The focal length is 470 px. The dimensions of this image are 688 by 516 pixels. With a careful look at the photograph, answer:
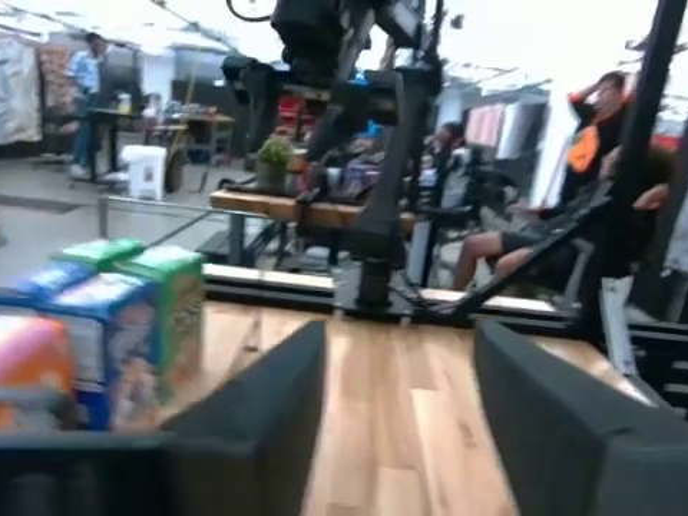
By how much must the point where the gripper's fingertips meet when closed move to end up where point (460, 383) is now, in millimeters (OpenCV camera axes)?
(136, 142, 481)

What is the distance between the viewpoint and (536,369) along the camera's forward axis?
3.07 inches

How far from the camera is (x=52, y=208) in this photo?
15.803 feet

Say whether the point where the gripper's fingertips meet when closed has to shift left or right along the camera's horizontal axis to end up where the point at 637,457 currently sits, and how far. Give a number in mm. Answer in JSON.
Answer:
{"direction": "right", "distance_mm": 19}

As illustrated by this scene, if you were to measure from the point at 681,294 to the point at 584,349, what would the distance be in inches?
116.29

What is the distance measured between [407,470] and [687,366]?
2.038ft

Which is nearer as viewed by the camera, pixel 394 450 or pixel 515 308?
pixel 394 450

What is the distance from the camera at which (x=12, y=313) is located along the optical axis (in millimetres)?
298

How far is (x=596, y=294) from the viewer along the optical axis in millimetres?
741

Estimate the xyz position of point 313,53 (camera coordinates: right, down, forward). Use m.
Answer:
(-0.029, -0.193, 0.441)

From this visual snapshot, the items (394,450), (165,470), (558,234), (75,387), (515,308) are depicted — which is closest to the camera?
(165,470)

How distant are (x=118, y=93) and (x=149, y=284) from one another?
591.3 centimetres

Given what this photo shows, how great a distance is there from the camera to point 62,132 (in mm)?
5520

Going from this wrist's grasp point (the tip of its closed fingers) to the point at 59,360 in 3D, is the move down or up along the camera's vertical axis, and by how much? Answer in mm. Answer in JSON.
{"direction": "down", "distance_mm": 39}

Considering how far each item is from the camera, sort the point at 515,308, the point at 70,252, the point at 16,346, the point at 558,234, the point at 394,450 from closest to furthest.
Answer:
the point at 16,346 → the point at 70,252 → the point at 394,450 → the point at 558,234 → the point at 515,308

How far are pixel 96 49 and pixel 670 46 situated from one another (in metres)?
6.002

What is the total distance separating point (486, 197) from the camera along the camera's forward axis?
75.56 inches

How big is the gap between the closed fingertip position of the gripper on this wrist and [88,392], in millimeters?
278

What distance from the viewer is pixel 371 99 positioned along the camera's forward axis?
44.8 centimetres

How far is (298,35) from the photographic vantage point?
42.4 cm

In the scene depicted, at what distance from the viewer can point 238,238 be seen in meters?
2.006

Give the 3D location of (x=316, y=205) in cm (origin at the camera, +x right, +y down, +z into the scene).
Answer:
(-11.0, -21.0, 187.4)

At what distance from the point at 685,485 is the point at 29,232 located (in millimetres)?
4844

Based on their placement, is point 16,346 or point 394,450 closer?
point 16,346

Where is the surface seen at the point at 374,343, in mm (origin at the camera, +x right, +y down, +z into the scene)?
(46, 125, 679)

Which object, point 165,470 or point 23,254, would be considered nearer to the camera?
point 165,470

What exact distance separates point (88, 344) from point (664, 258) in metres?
3.812
